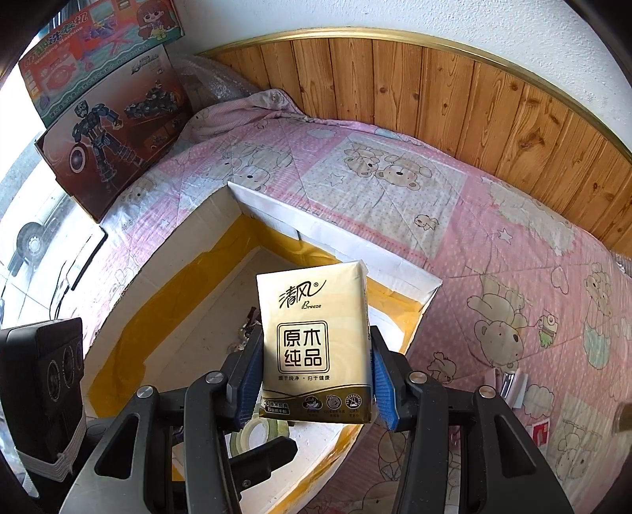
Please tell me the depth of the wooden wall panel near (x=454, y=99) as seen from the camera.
Roughly 11.8 in
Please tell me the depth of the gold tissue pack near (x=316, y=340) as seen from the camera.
Roughly 3.9 in
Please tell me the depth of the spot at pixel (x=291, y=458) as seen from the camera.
Roughly 4.2 in
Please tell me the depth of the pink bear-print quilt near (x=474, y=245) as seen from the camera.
Roughly 11.5 in
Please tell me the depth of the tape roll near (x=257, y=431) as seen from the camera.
Roughly 8.4 in
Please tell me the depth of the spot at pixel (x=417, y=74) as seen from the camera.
Roughly 11.8 in
